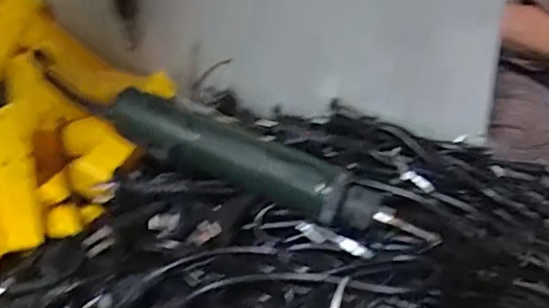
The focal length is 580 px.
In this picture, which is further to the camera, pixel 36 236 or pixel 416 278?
pixel 36 236

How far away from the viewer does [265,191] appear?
1.407 ft

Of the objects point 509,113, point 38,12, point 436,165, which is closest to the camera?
point 436,165

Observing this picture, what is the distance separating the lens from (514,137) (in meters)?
0.971

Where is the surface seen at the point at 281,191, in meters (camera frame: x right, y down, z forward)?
(0.005, 0.027, 0.423)

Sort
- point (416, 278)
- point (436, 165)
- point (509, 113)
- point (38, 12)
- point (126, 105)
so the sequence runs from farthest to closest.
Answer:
point (509, 113), point (38, 12), point (436, 165), point (126, 105), point (416, 278)

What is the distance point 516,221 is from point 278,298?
204 mm

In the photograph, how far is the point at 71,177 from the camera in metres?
0.473

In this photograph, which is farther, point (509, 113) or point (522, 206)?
point (509, 113)

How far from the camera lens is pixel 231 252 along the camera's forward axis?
1.355 feet

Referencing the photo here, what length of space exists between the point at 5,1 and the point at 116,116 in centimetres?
20.1

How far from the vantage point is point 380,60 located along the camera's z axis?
0.474m

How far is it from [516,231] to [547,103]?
0.591m

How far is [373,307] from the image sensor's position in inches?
15.24

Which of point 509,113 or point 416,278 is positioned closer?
point 416,278

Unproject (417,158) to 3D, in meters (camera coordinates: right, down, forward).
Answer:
(0.122, 0.004, 0.492)

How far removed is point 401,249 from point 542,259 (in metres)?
0.117

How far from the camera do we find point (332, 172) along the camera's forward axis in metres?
0.425

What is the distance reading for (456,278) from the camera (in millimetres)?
403

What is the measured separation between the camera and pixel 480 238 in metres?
0.432

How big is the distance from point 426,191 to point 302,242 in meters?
0.110

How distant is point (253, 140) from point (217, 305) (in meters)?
0.120

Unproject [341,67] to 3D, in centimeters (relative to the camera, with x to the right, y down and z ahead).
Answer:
(5.9, -7.5, 50.4)
